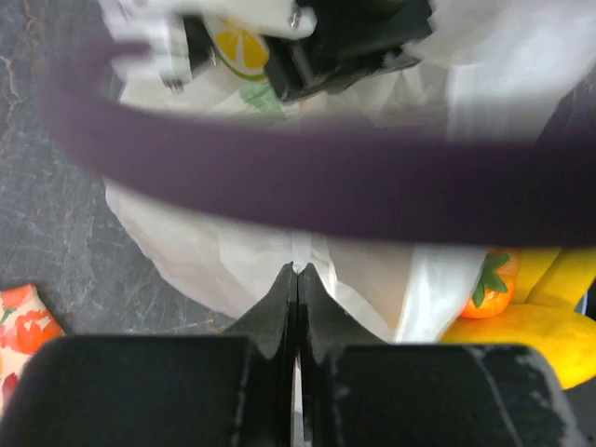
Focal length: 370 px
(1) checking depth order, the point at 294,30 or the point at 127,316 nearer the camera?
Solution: the point at 294,30
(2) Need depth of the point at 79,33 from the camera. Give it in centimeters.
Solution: 34.4 cm
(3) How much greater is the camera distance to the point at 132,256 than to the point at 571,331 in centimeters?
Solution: 9.4 cm
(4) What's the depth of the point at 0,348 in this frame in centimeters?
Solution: 32.1 cm
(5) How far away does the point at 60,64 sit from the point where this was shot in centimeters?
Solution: 34.5 cm
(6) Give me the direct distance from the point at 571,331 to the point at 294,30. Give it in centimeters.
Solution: 27.1 cm
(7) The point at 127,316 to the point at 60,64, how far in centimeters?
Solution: 24.9 cm
